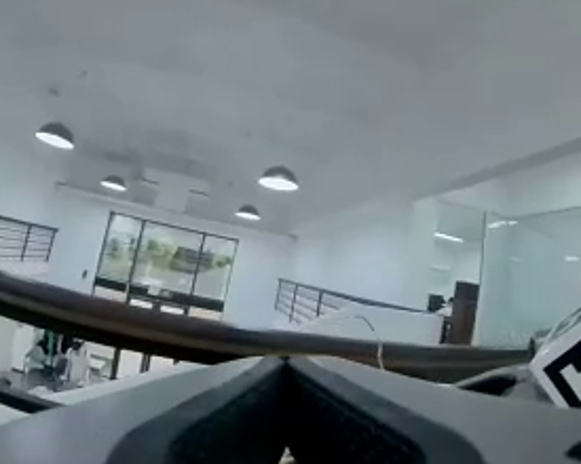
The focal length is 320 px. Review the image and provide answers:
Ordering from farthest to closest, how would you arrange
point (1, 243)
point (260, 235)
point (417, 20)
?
point (260, 235) → point (1, 243) → point (417, 20)

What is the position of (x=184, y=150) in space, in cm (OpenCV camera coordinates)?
(-226.1, -172.4, 645.0)

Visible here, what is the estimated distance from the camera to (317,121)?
4893mm

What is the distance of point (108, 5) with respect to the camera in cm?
284.2

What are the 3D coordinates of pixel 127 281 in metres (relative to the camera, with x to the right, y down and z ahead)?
(-3.855, 1.233, 7.089)

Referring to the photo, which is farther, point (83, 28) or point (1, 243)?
point (1, 243)

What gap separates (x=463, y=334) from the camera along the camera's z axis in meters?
2.405

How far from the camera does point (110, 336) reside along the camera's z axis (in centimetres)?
50.7

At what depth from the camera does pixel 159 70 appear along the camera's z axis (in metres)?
4.056

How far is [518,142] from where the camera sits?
202.6 cm

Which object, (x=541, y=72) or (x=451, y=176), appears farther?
(x=451, y=176)

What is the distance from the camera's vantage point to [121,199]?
7.045 m

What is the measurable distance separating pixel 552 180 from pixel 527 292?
4.933 feet

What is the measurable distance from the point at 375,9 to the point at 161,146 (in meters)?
5.136

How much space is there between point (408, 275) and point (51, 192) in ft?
24.995

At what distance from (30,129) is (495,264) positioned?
8075 mm

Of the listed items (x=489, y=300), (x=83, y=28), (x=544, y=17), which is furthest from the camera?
(x=489, y=300)

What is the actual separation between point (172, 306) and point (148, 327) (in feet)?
24.408

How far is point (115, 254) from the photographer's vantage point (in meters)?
7.033

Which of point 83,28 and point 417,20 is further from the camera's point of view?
point 83,28

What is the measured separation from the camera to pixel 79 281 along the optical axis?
6.679 meters

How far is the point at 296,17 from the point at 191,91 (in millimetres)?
2251

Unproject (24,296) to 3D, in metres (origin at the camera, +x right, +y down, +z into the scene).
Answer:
(-0.469, 0.124, 0.465)
